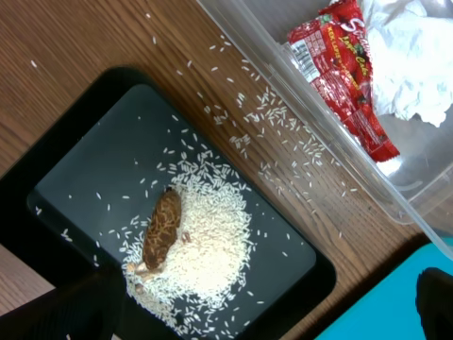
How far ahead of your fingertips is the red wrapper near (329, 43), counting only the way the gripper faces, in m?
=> 0.195 m
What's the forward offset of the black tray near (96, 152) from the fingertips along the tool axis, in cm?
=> 18.9 cm
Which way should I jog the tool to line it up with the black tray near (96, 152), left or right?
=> Left
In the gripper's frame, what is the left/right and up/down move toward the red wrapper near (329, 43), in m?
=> Right: 0.045 m / up: 0.056 m
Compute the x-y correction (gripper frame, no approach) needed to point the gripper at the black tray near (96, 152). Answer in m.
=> Left: 0.163 m / down: 0.036 m
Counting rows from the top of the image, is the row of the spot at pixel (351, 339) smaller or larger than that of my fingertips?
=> Larger
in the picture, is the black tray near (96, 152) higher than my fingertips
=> Yes
